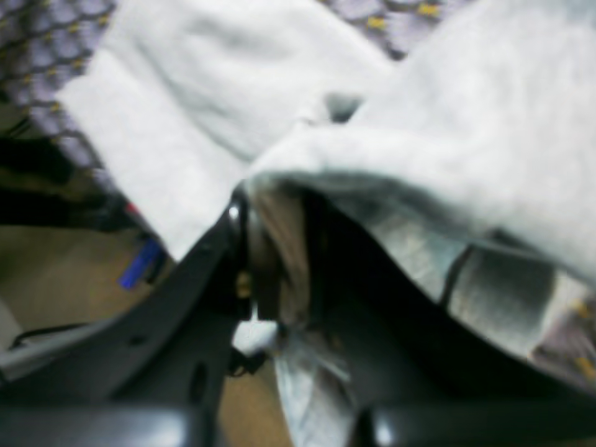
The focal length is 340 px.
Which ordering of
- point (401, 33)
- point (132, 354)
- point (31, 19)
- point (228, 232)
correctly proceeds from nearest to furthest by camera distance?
point (132, 354) → point (228, 232) → point (401, 33) → point (31, 19)

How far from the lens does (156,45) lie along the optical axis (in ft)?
0.69

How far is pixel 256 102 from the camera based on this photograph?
19.7 centimetres

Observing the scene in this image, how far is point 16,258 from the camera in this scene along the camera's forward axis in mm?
1320

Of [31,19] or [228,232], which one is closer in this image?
[228,232]

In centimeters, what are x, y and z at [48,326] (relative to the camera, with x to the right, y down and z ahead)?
(-95.7, 39.6, 127.2)

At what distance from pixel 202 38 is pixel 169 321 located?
0.20 metres

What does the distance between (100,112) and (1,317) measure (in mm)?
1568

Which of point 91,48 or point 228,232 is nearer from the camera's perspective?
point 228,232

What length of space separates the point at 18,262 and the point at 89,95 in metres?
1.47

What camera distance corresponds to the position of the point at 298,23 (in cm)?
19.6

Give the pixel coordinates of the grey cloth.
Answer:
(450, 142)

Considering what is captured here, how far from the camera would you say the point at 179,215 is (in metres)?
0.22

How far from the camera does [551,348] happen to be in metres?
0.17

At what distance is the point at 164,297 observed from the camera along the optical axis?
68 millimetres

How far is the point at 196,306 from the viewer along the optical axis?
0.07 m

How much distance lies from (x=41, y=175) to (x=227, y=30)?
1.29 meters

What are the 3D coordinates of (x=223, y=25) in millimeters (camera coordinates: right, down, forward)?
(-44, -117, 200)
